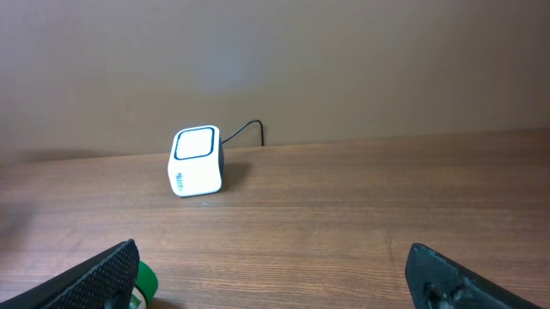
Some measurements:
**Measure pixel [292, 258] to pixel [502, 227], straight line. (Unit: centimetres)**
~25.3 centimetres

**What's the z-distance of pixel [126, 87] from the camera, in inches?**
~24.8 inches

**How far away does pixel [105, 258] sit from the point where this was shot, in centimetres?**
~7.7 centimetres

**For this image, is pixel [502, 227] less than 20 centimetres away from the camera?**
no

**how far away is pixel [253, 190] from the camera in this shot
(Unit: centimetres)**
~48.3 centimetres

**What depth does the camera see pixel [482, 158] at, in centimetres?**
~47.3 centimetres

